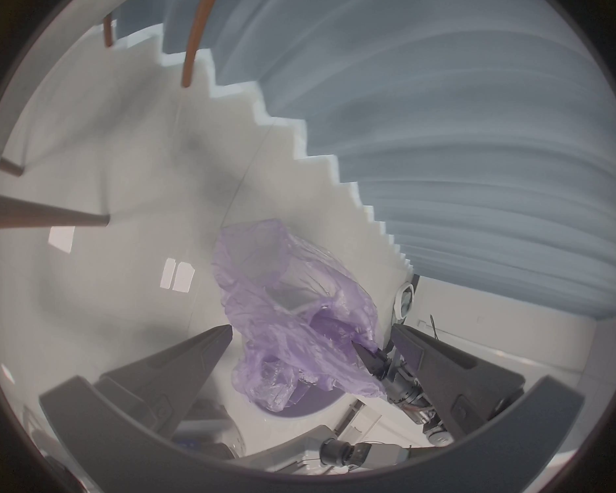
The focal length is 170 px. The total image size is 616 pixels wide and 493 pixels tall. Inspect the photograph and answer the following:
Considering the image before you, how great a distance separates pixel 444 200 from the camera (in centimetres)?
52.4

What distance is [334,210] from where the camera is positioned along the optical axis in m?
0.744

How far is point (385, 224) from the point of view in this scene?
99.9 centimetres

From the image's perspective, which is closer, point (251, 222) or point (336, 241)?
point (251, 222)

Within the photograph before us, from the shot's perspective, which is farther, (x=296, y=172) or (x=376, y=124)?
(x=296, y=172)

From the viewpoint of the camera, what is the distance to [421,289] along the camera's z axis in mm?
1870

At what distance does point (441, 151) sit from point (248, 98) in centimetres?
60.7

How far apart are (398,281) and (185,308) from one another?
5.536ft

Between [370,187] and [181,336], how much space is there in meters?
0.959

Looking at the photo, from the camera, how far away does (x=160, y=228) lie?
13.97 inches

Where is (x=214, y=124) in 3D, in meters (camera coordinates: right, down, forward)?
(-0.270, -0.351, 0.385)

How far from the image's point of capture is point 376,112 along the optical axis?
33.4cm

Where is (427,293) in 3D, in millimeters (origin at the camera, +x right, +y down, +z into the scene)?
(1484, 580, 1802)

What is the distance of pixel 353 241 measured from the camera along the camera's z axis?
0.871 metres

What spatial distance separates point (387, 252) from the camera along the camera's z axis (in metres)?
1.193

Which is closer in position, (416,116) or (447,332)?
(416,116)

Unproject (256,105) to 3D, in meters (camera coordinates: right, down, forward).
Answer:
(-0.166, -0.454, 0.434)

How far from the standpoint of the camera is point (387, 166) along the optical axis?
52.3cm

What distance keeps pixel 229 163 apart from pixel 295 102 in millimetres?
274

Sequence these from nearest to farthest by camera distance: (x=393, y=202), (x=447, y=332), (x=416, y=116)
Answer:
1. (x=416, y=116)
2. (x=393, y=202)
3. (x=447, y=332)

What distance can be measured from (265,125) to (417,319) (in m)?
2.393

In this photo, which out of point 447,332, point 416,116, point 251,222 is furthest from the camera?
point 447,332

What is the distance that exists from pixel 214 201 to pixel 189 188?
79 mm
